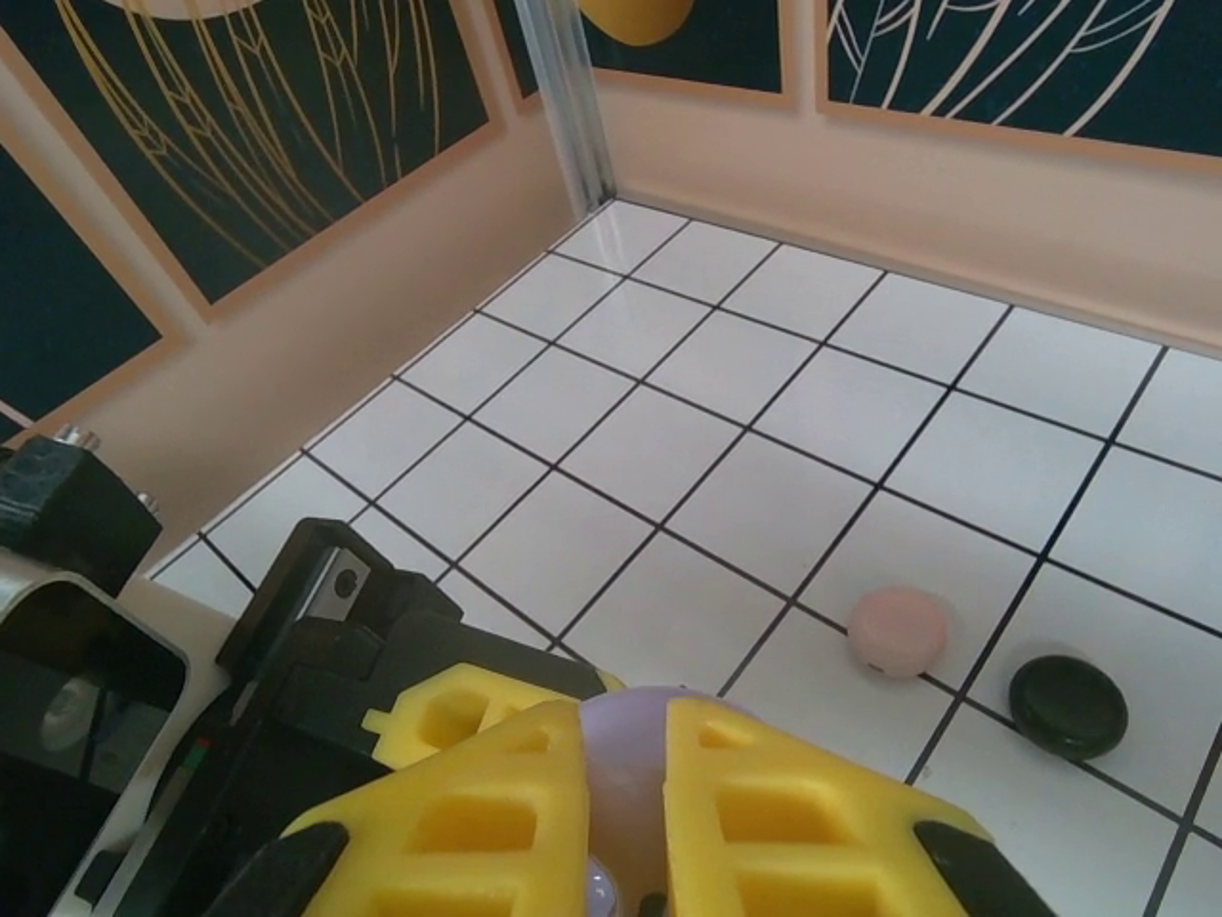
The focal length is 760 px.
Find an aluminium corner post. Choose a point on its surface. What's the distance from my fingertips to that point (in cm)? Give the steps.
Where the fingertips would meet: at (627, 744), depth ≈ 9.3 cm
Aluminium corner post: at (568, 96), depth ≈ 74.7 cm
Forward = object depth - fingertip depth = 74.7 - 9.3 = 65.4 cm
Right of the fingertips ≈ -4.4 cm
Down from the fingertips ≈ -40.2 cm
Distance = √(forward² + right² + down²) = √(65.4² + (-4.4)² + (-40.2)²) = 76.9 cm
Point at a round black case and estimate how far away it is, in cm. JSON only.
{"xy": [1070, 703], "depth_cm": 35.0}
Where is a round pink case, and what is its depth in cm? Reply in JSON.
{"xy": [898, 631], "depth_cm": 39.2}
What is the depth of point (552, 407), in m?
0.59
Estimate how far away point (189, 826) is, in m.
0.12
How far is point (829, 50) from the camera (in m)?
0.56
